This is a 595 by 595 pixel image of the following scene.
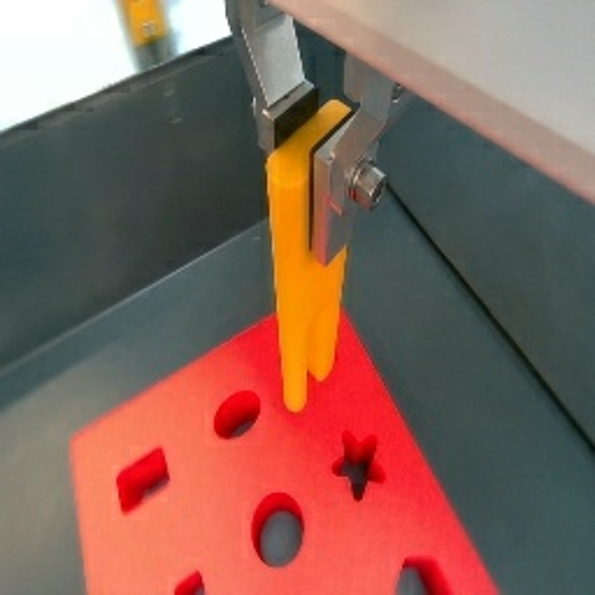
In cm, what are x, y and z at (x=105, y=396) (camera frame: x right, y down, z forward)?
(-17.5, 7.0, 34.2)

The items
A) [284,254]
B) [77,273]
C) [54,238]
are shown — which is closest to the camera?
[284,254]

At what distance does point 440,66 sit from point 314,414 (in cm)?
23.1

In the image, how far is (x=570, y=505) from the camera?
286mm

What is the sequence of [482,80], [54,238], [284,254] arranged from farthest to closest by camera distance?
[54,238] > [284,254] > [482,80]

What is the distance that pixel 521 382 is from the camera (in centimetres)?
33.2

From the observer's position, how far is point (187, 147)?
355mm

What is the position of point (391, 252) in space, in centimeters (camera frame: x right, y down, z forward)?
(11.2, -3.8, 40.4)

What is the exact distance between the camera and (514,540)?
0.277 meters

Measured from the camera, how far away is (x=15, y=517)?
29.8cm

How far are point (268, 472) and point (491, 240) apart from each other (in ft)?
0.895

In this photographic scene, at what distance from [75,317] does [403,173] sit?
381mm

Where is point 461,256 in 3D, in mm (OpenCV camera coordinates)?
(179, -32, 379)

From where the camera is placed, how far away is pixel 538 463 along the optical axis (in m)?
0.300

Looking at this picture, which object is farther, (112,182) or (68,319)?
(68,319)

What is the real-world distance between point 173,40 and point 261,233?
0.175 metres

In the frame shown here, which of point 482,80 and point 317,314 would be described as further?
point 317,314

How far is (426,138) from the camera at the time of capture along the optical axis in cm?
40.6

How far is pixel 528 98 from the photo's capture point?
61mm

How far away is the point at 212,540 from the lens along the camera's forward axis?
240 mm

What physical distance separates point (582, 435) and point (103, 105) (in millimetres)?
461

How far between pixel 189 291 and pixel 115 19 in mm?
240

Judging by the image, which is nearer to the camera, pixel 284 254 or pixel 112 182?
pixel 284 254
